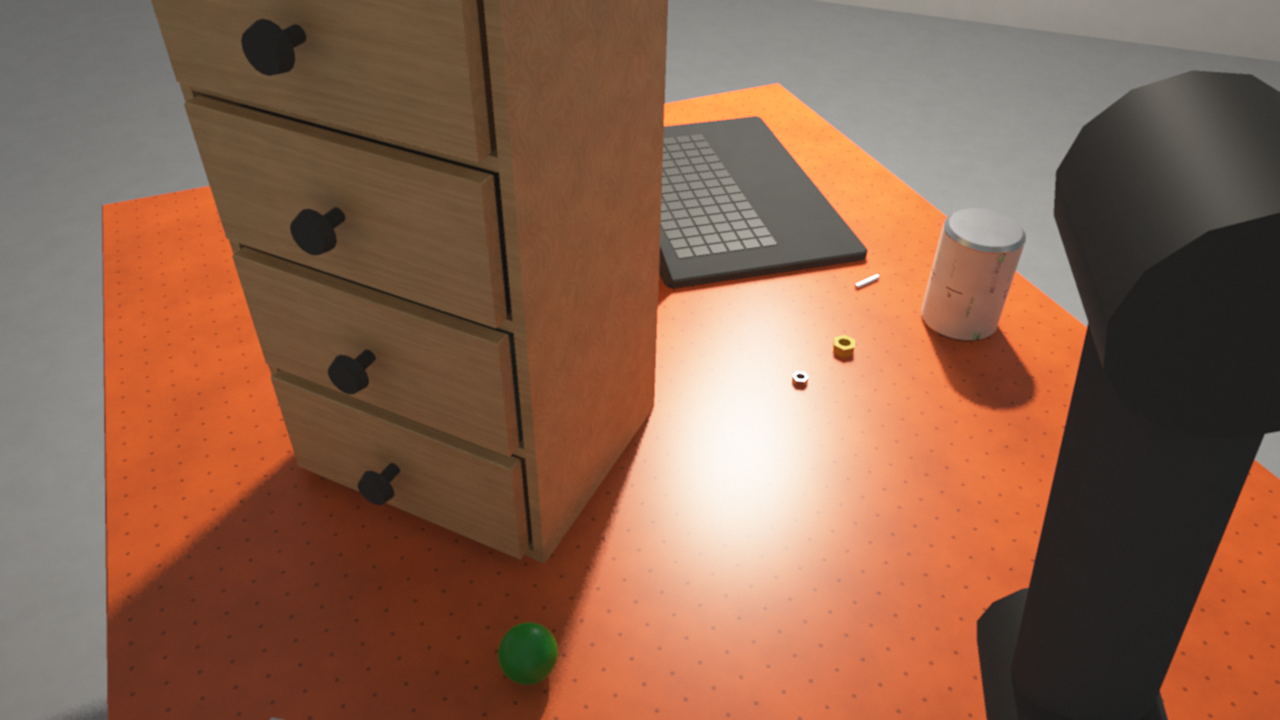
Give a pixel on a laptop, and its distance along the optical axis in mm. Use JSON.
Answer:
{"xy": [742, 207], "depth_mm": 1083}

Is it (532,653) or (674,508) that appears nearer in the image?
(532,653)

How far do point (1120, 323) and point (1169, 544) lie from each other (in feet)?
0.370

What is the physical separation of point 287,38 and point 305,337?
0.241 meters

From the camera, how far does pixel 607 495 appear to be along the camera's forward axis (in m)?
0.766

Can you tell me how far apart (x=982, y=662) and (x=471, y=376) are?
335 millimetres

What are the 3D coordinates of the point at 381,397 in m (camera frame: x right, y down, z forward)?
(-0.179, 0.026, 0.658)

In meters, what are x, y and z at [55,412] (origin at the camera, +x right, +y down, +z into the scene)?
(-1.155, 0.104, 1.874)

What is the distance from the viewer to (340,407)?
0.690 m

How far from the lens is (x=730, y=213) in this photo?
1073 mm

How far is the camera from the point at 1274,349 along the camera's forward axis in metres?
0.257

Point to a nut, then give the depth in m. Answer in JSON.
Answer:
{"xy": [843, 346], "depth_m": 0.899}

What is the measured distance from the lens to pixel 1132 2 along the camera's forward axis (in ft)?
10.935

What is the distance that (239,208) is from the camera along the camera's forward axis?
604 millimetres

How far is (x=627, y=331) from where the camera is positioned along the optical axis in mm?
727

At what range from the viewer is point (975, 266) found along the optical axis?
0.865 m

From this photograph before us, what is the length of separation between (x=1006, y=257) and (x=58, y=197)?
2497mm

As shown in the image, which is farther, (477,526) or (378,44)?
(477,526)
